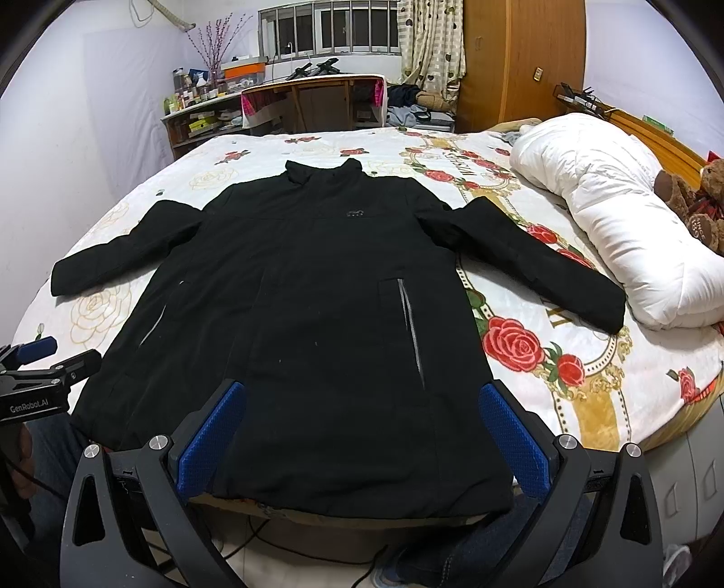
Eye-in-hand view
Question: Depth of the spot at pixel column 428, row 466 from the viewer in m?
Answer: around 0.205 meters

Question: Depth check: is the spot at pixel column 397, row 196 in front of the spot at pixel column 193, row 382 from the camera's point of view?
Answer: nope

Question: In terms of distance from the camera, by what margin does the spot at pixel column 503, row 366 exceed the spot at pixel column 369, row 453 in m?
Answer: around 0.093 meters

